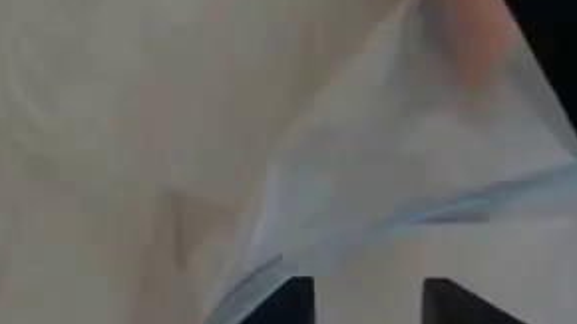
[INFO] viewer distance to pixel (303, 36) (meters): 0.285
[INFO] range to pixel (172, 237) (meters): 0.231
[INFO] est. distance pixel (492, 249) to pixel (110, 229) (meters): 0.170
